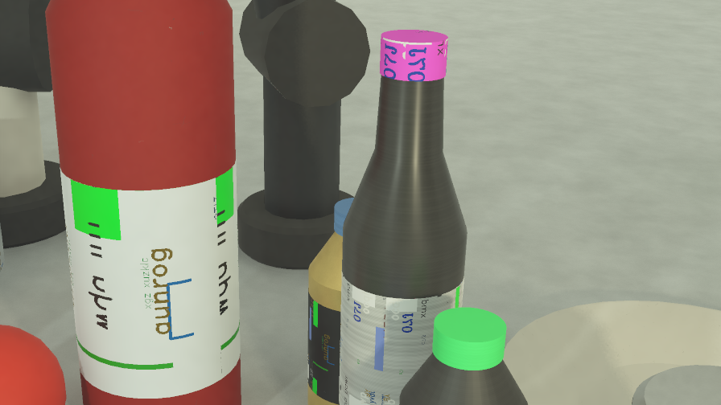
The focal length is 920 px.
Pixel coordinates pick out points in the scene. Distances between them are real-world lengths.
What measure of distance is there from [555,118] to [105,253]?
0.788 meters

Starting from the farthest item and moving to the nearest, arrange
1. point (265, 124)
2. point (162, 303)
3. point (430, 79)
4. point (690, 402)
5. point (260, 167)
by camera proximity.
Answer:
point (260, 167) → point (265, 124) → point (162, 303) → point (430, 79) → point (690, 402)

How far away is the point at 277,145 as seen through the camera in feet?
2.306

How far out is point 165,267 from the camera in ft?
1.478

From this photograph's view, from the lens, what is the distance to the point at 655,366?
0.588m

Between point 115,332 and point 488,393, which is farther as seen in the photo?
point 115,332

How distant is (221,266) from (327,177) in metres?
0.252

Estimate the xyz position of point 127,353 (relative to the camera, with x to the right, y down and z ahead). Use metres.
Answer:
(-0.118, 0.076, 0.466)

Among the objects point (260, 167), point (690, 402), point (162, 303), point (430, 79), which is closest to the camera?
point (690, 402)

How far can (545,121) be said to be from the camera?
112.0 cm

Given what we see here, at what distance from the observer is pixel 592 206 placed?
0.858 metres

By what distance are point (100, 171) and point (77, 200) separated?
2.5 centimetres

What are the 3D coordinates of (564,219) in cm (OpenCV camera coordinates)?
(18.3, 1.6, 82.7)

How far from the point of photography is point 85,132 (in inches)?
16.86

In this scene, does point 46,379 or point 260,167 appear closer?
point 46,379

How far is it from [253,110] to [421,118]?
74.3 cm

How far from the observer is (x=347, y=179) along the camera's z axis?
909 millimetres

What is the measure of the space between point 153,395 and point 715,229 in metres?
0.547

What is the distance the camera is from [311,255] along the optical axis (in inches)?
27.85

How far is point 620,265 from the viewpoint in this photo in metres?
0.739

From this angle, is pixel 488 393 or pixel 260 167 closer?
pixel 488 393

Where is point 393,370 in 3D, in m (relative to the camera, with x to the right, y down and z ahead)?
(0.016, 0.080, 0.439)

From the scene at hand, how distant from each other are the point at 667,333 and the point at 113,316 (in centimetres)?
36.1
